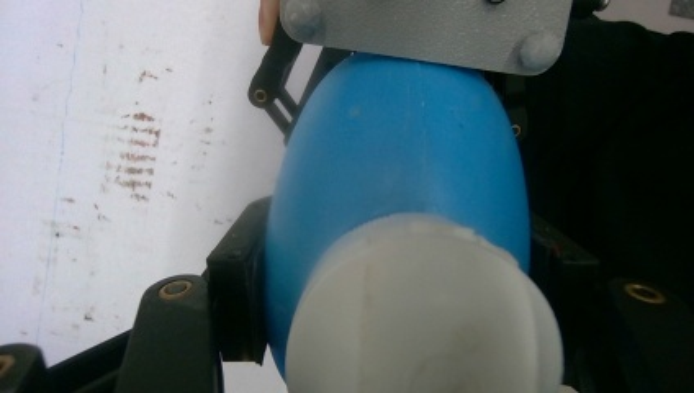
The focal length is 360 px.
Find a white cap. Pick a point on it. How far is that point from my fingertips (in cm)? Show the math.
Where the fingertips would meet: pixel (377, 220), depth ≈ 11.4 cm
White cap: pixel (424, 316), depth ≈ 5.5 cm
Forward = object depth − fingertip depth = 5.5 − 11.4 = -5.9 cm
Right of the fingertips ≈ 0.2 cm
Down from the fingertips ≈ 1.1 cm
Total distance = √(forward² + right² + down²) = √((-5.9)² + 0.2² + 1.1²) = 6.0 cm
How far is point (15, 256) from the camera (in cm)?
30.2
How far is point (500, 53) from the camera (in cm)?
8.6
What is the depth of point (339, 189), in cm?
7.4
